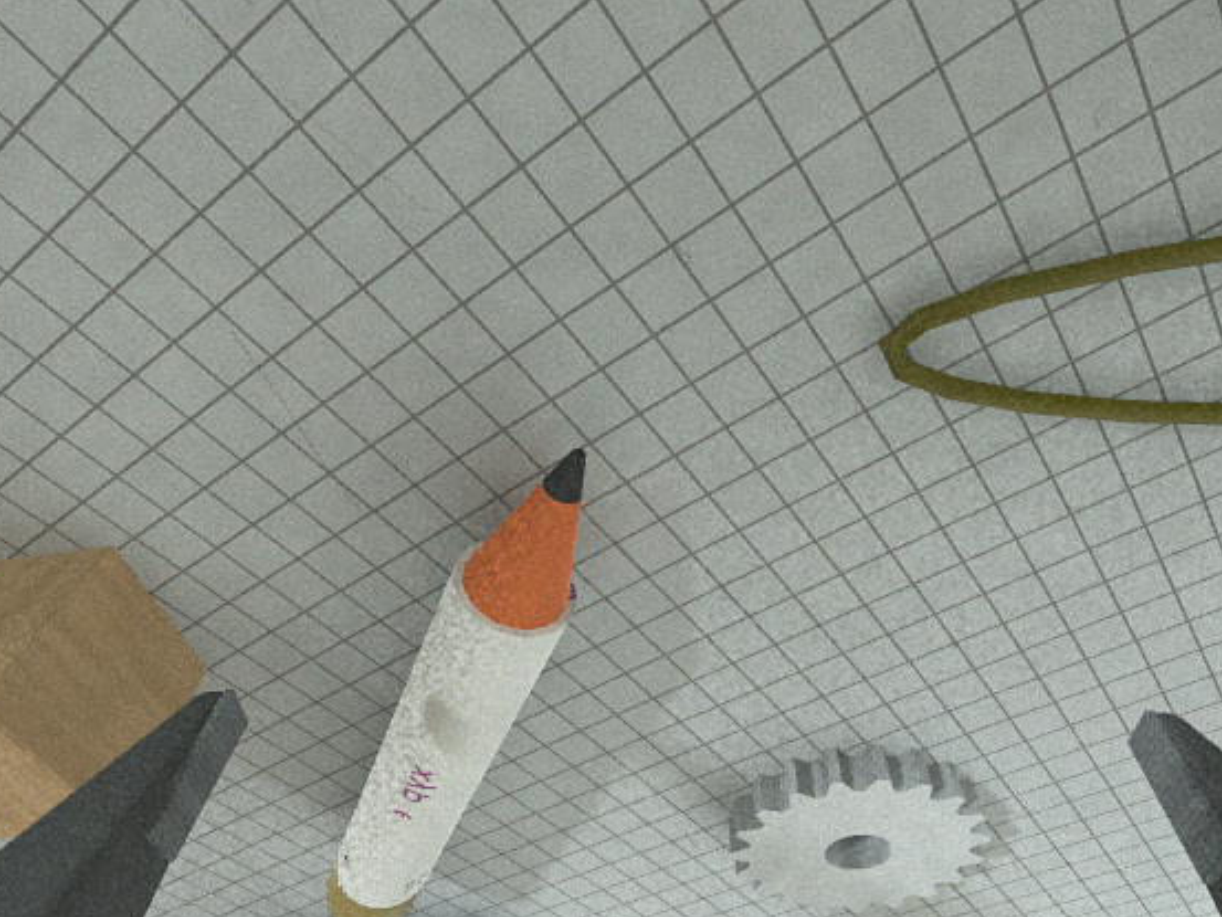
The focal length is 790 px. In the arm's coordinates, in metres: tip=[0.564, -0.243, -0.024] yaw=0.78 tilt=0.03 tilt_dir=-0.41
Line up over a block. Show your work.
Block: pixel (62, 679)
Where the gripper would land: (687, 546)
Error right in the image ≈ -0.086 m
Error up in the image ≈ -0.009 m
Image right, in the arm's axes = (cos(yaw), sin(yaw)) = (cos(0.78), sin(0.78)) = (0.711, 0.703)
Image up, in the arm's axes = (-sin(yaw), cos(yaw)) = (-0.703, 0.711)
Move = error right × image right + error up × image up = -0.086 × (0.711, 0.703) + (-0.009) × (-0.703, 0.711) = (-0.055, -0.067) m
Target = tip + move = (0.564, -0.243) + (-0.055, -0.067) = (0.509, -0.310) m
Length of the move = √((-0.055)² + (-0.067)²) = 0.087 m
Lined up before moving (within 0.02 m)? 0.087 ≥ 0.02, so no
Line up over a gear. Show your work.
Gear: pixel (856, 803)
Where the gripper would land: (687, 546)
Error right in the image ≈ 0.034 m
Error up in the image ≈ -0.058 m
Image right, in the arm's axes = (cos(yaw), sin(yaw)) = (cos(0.78), sin(0.78)) = (0.711, 0.703)
Image up, in the arm's axes = (-sin(yaw), cos(yaw)) = (-0.703, 0.711)
Move = error right × image right + error up × image up = 0.034 × (0.711, 0.703) + (-0.058) × (-0.703, 0.711) = (0.065, -0.017) m
Target = tip + move = (0.564, -0.243) + (0.065, -0.017) = (0.629, -0.260) m
Length of the move = √(0.065² + (-0.017)²) = 0.067 m
Lined up before moving (within 0.02 m)? 0.067 ≥ 0.02, so no
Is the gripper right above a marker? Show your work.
Marker: pixel (460, 701)
Where the gripper would land: (687, 546)
Error right in the image ≈ -0.032 m
Error up in the image ≈ -0.014 m
Image right, in the arm's axes = (cos(yaw), sin(yaw)) = (cos(0.78), sin(0.78)) = (0.711, 0.703)
Image up, in the arm's axes = (-sin(yaw), cos(yaw)) = (-0.703, 0.711)
Move = error right × image right + error up × image up = -0.032 × (0.711, 0.703) + (-0.014) × (-0.703, 0.711) = (-0.013, -0.032) m
Target = tip + move = (0.564, -0.243) + (-0.013, -0.032) = (0.551, -0.275) m
Length of the move = √((-0.013)² + (-0.032)²) = 0.035 m
Lined up (within 0.02 m)? 0.035 ≥ 0.02, so no
